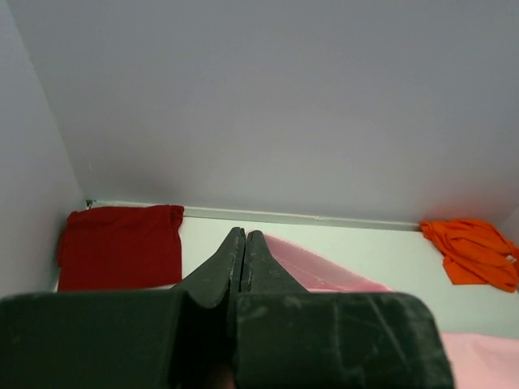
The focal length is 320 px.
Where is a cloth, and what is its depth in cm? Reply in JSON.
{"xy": [114, 247], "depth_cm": 68.7}
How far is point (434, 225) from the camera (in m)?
0.878
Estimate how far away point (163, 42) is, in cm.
54.0
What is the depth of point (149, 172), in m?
0.754
